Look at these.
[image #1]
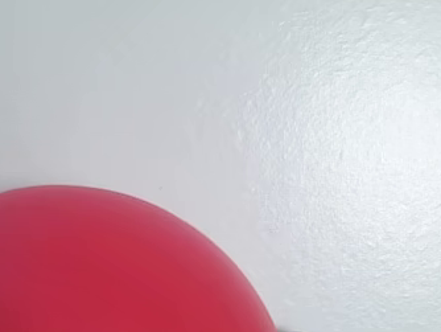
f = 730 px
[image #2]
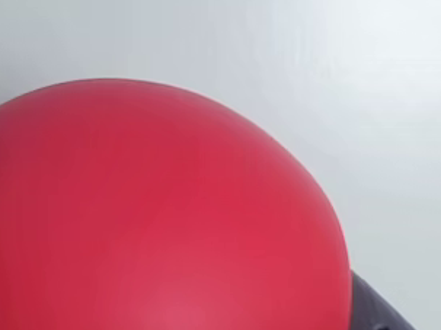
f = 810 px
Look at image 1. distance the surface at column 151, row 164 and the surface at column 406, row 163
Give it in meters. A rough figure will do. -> 0.05 m.
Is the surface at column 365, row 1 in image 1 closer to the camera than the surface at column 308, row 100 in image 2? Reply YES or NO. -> YES.
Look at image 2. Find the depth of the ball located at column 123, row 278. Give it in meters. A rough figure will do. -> 0.08 m.
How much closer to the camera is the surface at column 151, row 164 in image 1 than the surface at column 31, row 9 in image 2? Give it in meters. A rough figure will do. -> 0.08 m.
